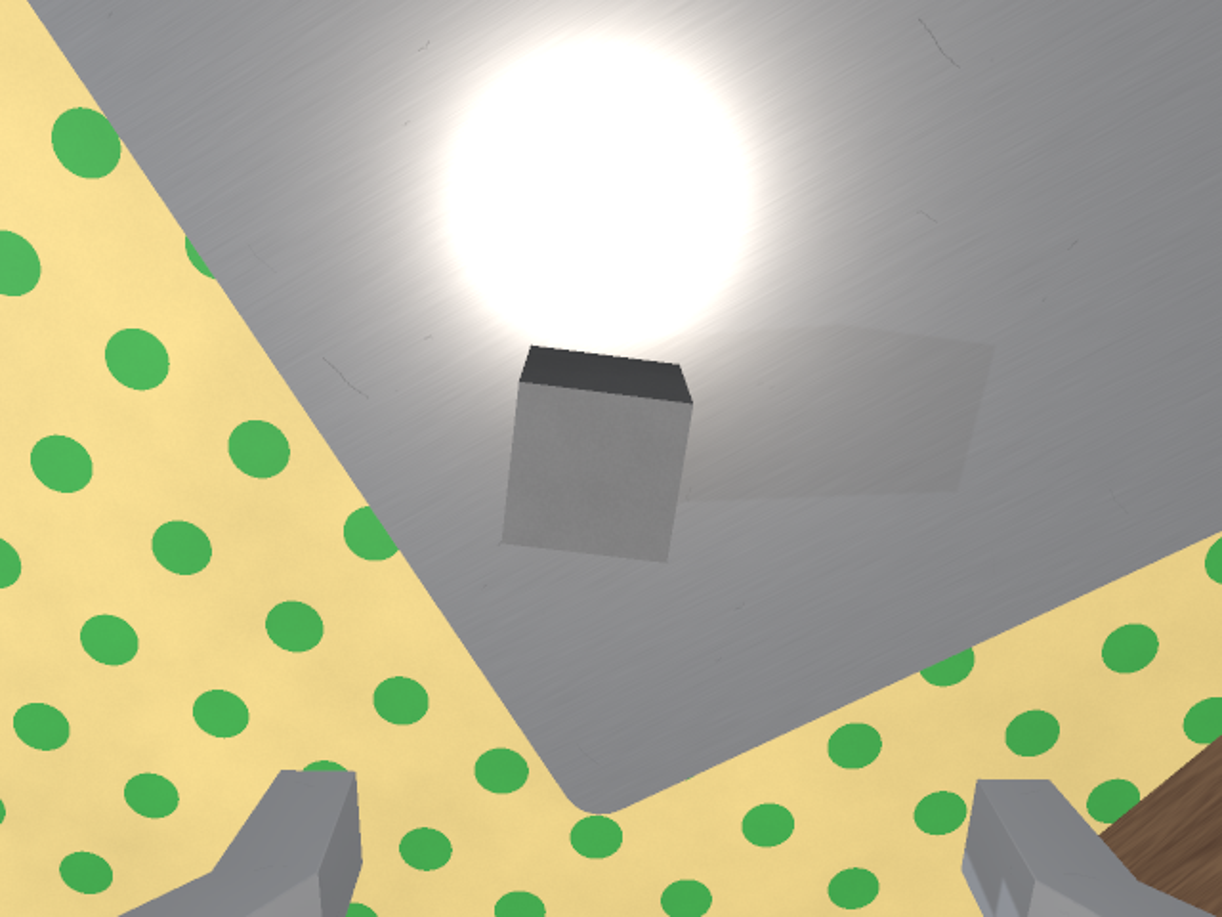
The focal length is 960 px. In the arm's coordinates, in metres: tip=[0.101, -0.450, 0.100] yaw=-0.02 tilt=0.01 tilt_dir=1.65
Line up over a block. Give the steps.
Block: pixel (596, 453)
Where the gripper would land: (634, 498)
Offset right in the picture ≈ -0.009 m
Offset up in the picture ≈ 0.011 m
Picture right, in the arm's axes = (cos(yaw), sin(yaw)) = (cos(-0.02), sin(-0.02)) = (1.000, -0.020)
Picture up, in the arm's axes = (-sin(yaw), cos(yaw)) = (0.020, 1.000)
Move = offset right × picture right + offset up × picture up = -0.009 × (1.000, -0.020) + 0.011 × (0.020, 1.000) = (-0.009, 0.011) m
Goal = tip + move = (0.101, -0.450) + (-0.009, 0.011) = (0.092, -0.439) m
Distance to move = √((-0.009)² + 0.011²) = 0.014 m
Lined up before moving (within 0.02 m)? 0.014 < 0.02, so yes
